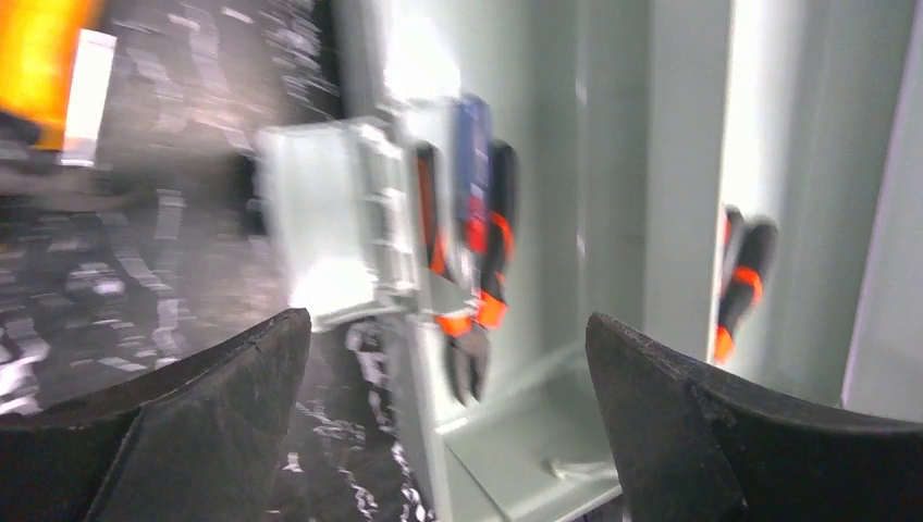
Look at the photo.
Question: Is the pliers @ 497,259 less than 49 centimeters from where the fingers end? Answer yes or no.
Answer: Yes

